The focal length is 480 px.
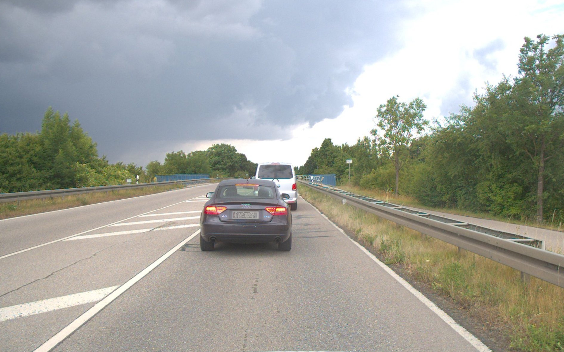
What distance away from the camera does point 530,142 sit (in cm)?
1786

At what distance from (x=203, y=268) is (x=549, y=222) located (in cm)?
1304

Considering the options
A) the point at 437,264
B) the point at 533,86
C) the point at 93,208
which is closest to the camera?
the point at 437,264

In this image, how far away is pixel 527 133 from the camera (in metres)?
17.6

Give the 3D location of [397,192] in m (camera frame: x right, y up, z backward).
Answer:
(7.63, -1.05, -31.73)

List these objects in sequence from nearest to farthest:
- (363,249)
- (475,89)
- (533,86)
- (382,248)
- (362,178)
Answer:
(382,248), (363,249), (533,86), (475,89), (362,178)

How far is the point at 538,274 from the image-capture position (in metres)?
4.96

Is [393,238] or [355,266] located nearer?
[355,266]

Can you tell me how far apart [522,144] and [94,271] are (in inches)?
648

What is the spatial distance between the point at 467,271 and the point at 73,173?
28583 mm

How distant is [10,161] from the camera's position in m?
26.2

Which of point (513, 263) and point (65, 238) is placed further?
point (65, 238)

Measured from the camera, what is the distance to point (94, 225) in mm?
14386

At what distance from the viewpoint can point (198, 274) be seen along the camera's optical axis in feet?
24.2

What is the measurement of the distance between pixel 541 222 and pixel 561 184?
1.38 metres

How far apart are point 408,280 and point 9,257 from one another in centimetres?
711

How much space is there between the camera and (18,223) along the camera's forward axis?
1500 centimetres

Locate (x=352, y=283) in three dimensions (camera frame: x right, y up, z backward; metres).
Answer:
(1.01, -1.47, -6.86)

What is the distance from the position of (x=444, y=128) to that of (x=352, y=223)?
35.3 feet

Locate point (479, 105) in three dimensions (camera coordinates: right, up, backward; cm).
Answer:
(771, 263, -1871)

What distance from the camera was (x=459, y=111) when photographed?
20345 millimetres

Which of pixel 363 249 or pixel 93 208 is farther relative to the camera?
pixel 93 208

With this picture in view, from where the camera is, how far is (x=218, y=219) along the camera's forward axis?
8.82 metres
